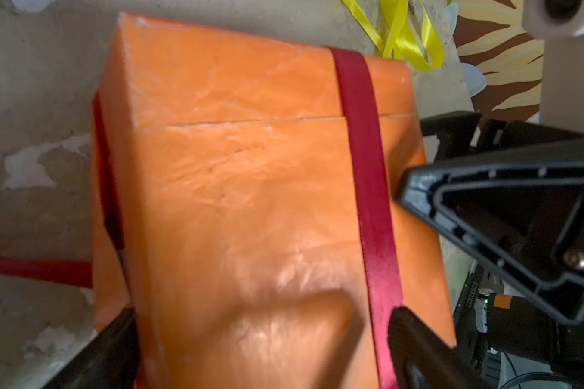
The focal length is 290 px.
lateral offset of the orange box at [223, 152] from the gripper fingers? 14mm to the left
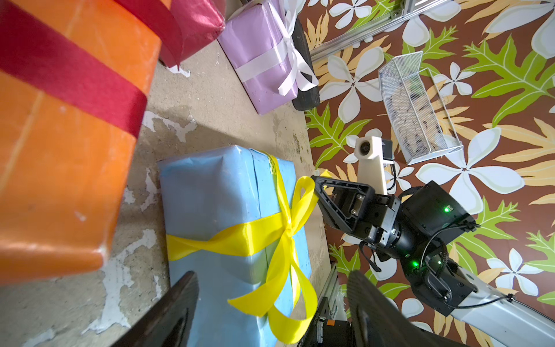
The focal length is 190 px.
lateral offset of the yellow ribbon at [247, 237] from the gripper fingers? 19mm to the left
